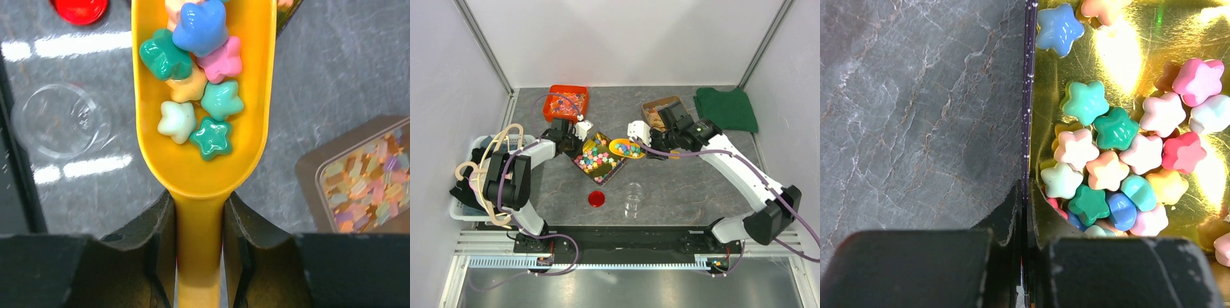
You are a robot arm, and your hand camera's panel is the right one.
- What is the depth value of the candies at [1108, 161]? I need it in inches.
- Roughly 5.4in.
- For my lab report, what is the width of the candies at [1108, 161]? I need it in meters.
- It measures about 0.022m.
